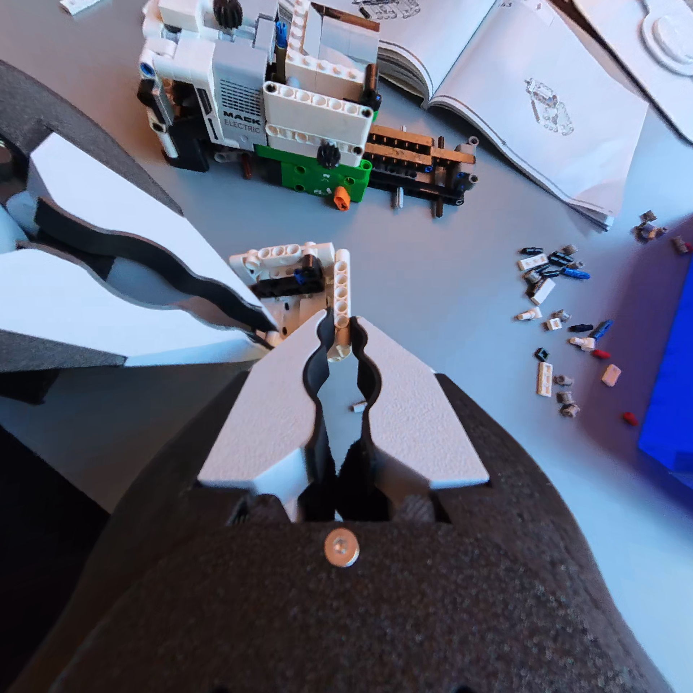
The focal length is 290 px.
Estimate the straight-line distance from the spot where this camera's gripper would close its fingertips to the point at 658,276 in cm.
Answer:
29.6

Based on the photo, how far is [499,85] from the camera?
0.247 meters

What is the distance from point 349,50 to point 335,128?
5.1 centimetres

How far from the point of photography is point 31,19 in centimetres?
19.3

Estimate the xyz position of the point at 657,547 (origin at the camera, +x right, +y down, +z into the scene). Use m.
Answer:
(0.214, 0.139, 0.200)

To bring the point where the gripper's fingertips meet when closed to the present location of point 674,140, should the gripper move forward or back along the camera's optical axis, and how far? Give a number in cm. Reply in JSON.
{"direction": "forward", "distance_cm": 14.7}

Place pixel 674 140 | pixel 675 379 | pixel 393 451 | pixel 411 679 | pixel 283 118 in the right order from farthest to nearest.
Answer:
pixel 674 140 > pixel 675 379 > pixel 283 118 > pixel 393 451 > pixel 411 679

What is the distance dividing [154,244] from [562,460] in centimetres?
26.6

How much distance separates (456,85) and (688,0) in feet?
1.490

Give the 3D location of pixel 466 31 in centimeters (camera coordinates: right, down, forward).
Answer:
(10.2, -27.0, 24.9)

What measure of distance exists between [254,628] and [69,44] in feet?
1.094

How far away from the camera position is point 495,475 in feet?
0.212

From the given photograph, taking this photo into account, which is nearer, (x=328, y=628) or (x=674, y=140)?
(x=328, y=628)

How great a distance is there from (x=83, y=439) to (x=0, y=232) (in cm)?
10.4

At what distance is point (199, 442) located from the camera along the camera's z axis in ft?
0.238

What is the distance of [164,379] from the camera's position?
0.537 ft

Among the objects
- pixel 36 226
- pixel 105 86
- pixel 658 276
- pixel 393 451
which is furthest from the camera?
pixel 658 276

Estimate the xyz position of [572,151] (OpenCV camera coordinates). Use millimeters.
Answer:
(203, -175, 262)

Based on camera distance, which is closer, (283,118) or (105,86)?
(283,118)

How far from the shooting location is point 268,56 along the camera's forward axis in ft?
0.481

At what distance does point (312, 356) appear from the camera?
10.2cm

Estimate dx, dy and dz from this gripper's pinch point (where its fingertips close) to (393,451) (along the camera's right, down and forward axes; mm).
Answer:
(12, 40, -82)

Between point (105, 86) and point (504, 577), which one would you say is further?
point (105, 86)

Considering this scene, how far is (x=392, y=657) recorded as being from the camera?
0.127ft

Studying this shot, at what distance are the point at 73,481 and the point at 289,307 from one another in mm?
139

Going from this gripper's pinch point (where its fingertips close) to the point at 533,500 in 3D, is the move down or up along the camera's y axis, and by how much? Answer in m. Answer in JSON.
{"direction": "down", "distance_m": 0.047}

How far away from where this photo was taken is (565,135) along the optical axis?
263 mm
